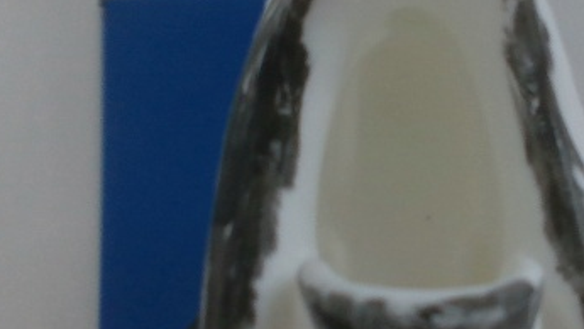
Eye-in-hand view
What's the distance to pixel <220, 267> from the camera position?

About 7.5 centimetres from the camera.

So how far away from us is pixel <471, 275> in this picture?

Maybe 10.2 centimetres.

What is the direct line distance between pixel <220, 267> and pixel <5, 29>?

roughly 20.8 centimetres

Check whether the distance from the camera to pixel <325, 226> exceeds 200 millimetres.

no

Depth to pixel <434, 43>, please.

The depth is 11.1 centimetres.

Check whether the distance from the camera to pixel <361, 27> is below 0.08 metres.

no

